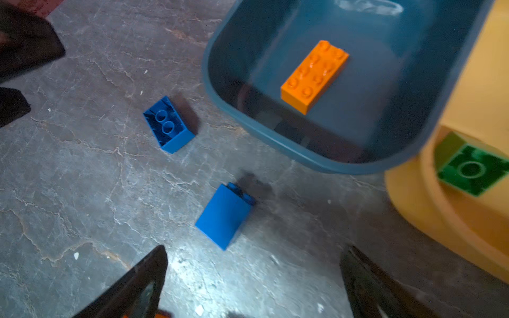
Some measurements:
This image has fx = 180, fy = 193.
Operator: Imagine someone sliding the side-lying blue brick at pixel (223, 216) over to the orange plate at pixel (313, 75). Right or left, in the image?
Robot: right
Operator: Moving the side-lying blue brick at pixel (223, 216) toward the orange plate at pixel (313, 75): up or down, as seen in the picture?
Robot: up
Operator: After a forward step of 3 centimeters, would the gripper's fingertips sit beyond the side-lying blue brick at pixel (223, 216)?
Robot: no
